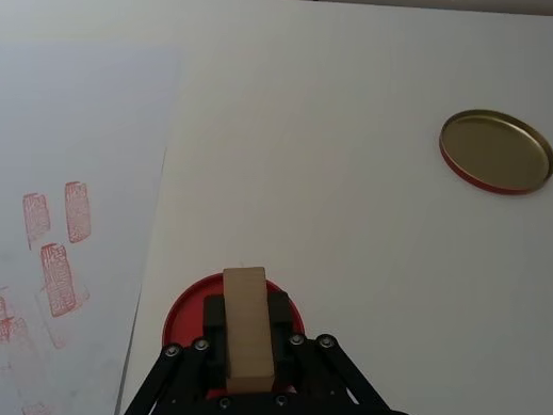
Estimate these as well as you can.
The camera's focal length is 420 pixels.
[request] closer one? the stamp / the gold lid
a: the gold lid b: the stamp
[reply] b: the stamp
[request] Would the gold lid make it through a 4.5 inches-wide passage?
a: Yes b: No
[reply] a: Yes
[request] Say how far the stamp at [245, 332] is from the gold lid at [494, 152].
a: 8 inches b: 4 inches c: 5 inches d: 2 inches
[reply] a: 8 inches
